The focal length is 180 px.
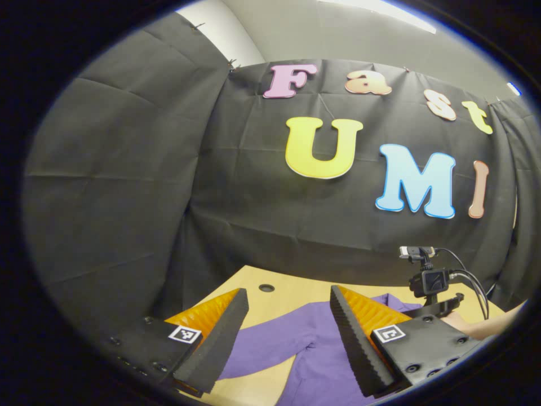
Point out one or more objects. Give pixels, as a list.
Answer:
- purple cloth (317, 350)

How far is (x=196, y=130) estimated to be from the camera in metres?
0.94

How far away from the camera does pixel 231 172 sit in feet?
2.93

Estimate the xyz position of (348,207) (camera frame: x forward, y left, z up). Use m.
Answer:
(0.675, -0.312, -0.018)

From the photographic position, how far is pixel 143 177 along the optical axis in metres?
0.67

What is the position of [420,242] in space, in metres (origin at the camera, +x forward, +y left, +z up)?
(0.553, -0.633, -0.189)

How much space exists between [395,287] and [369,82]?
121.8cm

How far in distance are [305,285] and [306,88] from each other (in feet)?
3.67

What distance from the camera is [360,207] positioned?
657 millimetres

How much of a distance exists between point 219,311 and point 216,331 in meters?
0.03

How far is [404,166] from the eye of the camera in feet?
1.92

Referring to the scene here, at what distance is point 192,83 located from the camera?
812mm

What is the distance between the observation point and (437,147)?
525mm

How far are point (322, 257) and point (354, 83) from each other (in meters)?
1.07

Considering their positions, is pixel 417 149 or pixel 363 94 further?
pixel 363 94

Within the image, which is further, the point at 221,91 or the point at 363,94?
the point at 221,91

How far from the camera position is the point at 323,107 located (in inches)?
30.36

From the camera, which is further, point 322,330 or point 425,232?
point 425,232
